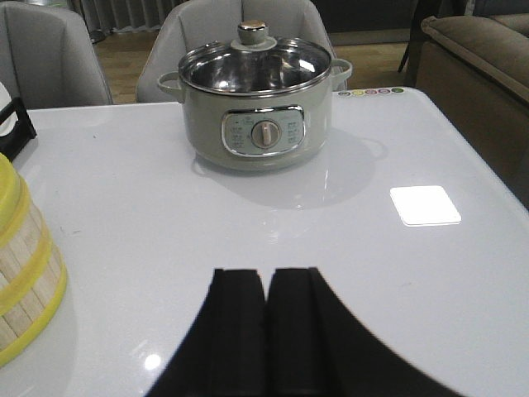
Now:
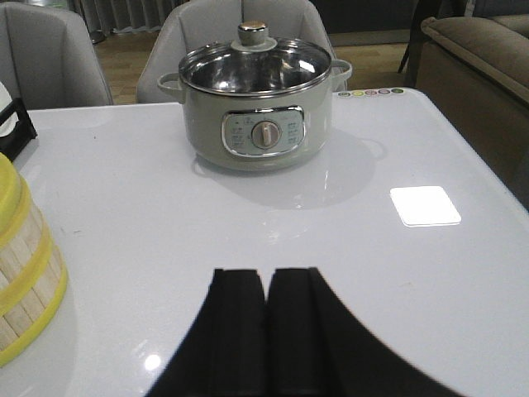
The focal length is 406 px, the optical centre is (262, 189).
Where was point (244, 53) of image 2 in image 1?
[244, 52]
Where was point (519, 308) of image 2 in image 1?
[519, 308]
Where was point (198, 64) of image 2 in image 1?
[198, 64]
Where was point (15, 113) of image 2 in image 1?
[14, 113]
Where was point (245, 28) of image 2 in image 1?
[244, 27]
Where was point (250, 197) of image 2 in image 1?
[249, 196]
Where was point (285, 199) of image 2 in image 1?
[285, 199]
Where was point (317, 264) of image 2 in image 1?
[317, 264]
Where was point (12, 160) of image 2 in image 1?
[12, 160]
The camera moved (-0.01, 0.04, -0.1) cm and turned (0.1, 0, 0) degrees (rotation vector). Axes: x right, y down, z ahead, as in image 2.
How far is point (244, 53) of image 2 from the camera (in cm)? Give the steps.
In image 1: (244, 52)
Lens distortion: small
Without the rotation = (244, 52) rotated by (-0.1, 0, 0) degrees = (244, 53)
Parallax in x = 244 - 244 = 0 px, too small to triangulate
Estimated depth ≈ 59.9 cm
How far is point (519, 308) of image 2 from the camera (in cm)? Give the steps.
In image 1: (519, 308)
Lens distortion: small
Without the rotation = (519, 308) rotated by (-0.1, 0, 0) degrees = (519, 309)
Parallax in y = 309 - 308 = 1 px, too small to triangulate
Estimated depth ≈ 42.7 cm
